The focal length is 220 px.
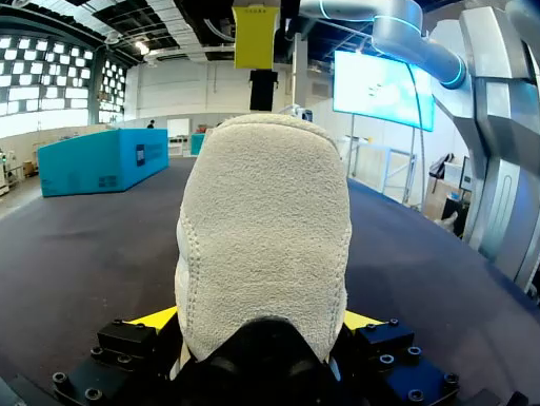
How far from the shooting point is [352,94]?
174.5 centimetres

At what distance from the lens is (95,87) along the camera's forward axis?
390.0cm

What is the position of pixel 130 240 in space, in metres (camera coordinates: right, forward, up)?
(-0.162, 0.219, -0.041)

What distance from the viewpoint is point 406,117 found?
1.710 m

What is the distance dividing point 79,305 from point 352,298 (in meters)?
0.222

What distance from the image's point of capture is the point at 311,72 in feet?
18.451

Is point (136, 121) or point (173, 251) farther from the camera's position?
point (136, 121)

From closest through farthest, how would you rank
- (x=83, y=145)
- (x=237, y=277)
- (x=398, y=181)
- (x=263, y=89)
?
(x=237, y=277)
(x=263, y=89)
(x=83, y=145)
(x=398, y=181)

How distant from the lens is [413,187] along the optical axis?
2998 mm

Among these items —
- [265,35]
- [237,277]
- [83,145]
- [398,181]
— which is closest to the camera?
[237,277]

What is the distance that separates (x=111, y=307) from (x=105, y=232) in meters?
0.153

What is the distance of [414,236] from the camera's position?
0.963 ft

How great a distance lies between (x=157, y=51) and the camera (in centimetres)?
462.7

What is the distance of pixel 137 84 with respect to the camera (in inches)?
207.59

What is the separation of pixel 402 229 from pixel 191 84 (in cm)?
703.7

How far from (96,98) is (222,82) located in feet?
12.105

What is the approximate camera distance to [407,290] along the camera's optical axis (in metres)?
0.169

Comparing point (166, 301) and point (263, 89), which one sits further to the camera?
point (263, 89)

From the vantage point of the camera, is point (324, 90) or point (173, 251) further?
point (324, 90)

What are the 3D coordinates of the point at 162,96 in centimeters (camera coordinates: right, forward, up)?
(-317.2, 566.0, 332.6)

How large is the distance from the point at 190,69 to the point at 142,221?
23.374 feet

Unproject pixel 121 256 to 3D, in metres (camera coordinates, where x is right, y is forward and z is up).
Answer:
(-0.151, 0.186, -0.052)

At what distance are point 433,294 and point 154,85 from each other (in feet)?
24.476
